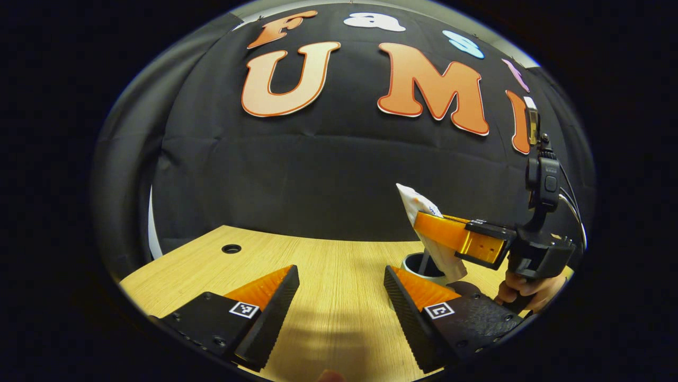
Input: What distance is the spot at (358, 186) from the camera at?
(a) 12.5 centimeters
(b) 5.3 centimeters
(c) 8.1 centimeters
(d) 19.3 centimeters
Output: (d) 19.3 centimeters
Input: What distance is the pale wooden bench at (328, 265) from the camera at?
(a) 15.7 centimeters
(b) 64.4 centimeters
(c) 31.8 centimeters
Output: (a) 15.7 centimeters
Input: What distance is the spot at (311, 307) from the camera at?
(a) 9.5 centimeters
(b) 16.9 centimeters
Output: (a) 9.5 centimeters
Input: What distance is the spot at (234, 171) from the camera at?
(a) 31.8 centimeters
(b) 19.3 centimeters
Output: (b) 19.3 centimeters
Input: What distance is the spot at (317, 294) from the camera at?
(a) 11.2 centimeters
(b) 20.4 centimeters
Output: (a) 11.2 centimeters
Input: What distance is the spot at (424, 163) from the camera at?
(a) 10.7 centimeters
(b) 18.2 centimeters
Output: (b) 18.2 centimeters
